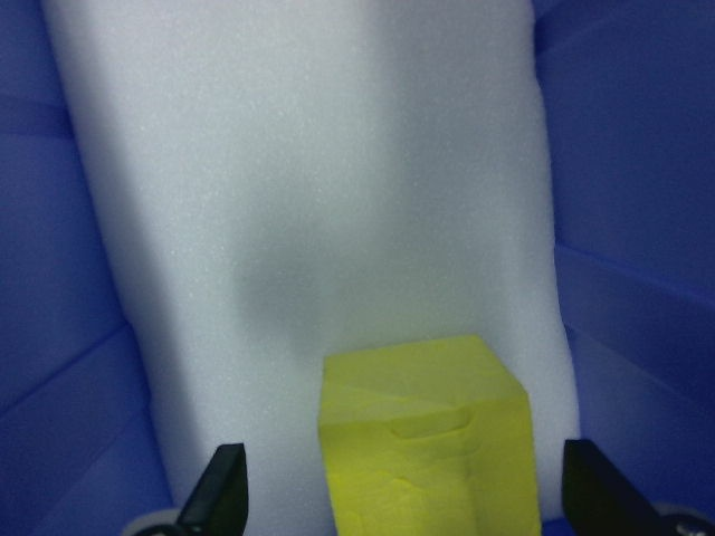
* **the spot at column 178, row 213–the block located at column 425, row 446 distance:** 129 mm
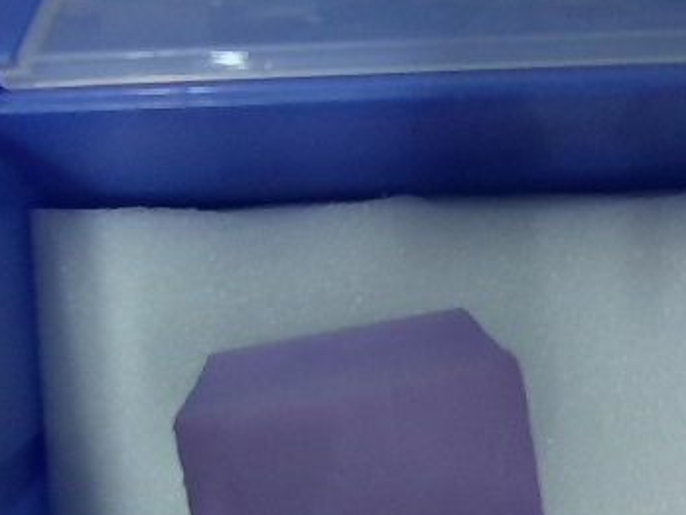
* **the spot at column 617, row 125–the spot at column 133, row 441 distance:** 135 mm
